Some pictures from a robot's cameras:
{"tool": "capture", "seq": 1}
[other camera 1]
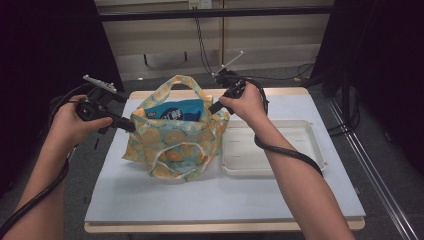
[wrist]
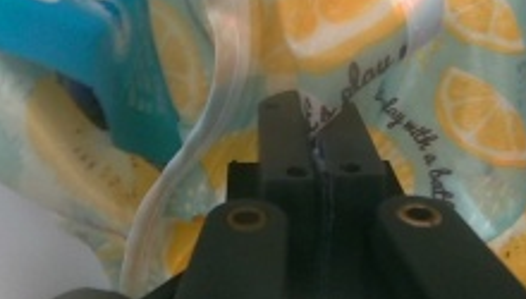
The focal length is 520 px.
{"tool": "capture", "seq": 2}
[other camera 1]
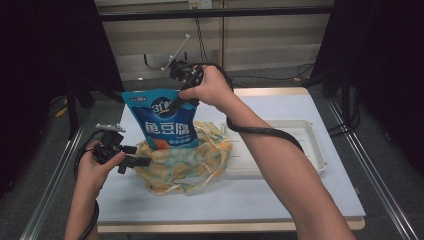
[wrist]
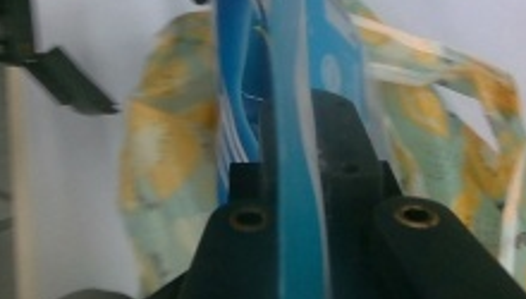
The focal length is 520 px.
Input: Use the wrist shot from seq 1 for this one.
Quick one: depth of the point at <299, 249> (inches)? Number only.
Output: 3.2
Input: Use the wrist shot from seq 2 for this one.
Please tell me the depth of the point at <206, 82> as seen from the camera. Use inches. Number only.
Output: 10.1
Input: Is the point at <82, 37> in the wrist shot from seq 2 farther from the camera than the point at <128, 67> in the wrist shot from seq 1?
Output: yes
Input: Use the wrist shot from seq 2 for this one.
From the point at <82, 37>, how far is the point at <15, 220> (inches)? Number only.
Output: 5.7
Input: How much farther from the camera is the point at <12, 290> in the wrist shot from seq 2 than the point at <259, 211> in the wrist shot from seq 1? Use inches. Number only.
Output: 15.4
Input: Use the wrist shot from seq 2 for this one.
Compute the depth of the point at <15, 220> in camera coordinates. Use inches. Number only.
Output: 14.6
